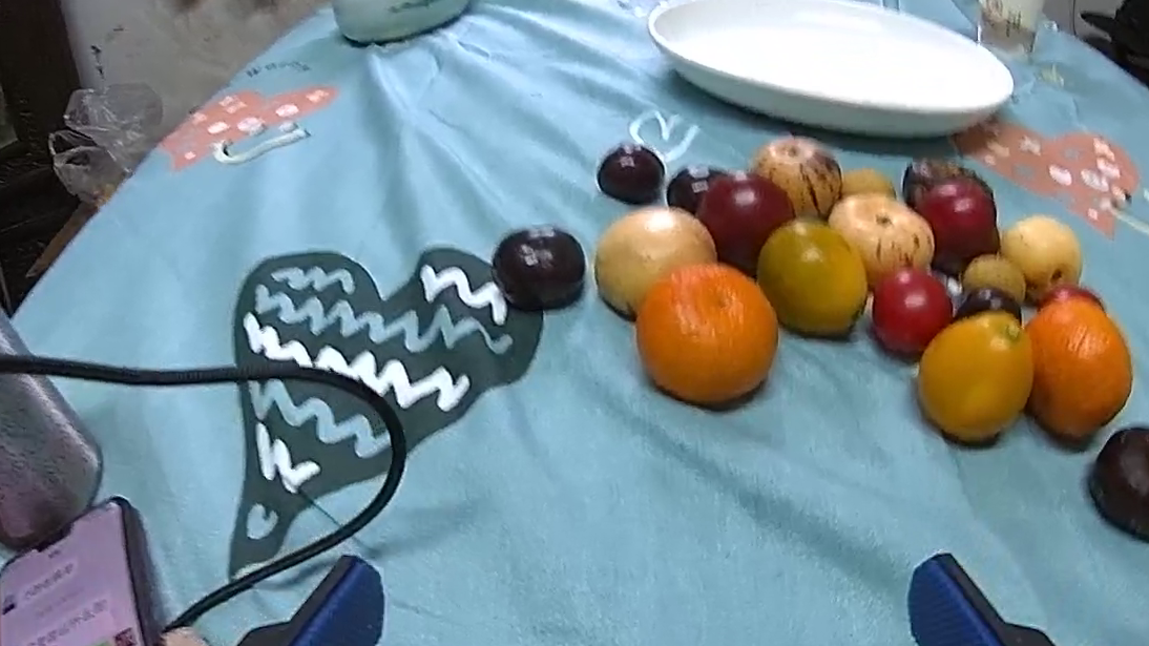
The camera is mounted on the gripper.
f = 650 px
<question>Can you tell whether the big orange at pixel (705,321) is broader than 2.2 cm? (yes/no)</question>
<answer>Yes.</answer>
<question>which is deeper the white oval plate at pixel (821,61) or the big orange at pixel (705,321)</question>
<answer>white oval plate</answer>
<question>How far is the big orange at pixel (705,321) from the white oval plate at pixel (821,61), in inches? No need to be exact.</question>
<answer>13</answer>
